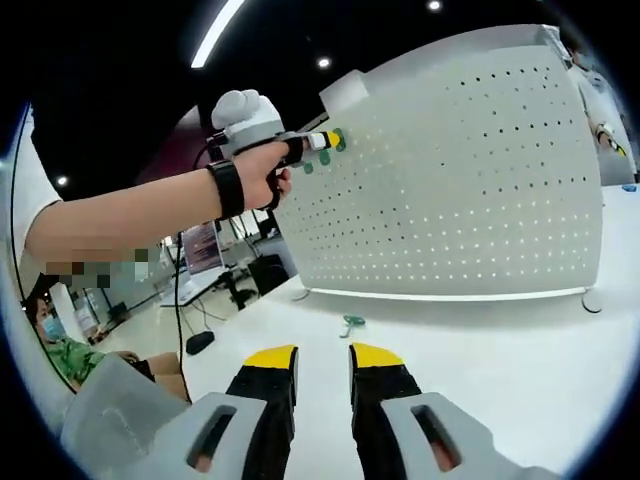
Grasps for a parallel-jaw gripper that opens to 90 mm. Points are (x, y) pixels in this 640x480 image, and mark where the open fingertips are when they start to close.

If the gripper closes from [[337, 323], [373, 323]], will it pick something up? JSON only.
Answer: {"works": true}

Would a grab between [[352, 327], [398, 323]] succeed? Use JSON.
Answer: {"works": false, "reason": "slips"}

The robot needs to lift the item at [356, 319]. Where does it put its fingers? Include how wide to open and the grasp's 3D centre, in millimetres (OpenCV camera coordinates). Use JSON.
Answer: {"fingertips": [[341, 322], [369, 323]], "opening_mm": 59, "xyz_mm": [58, 141, 374]}

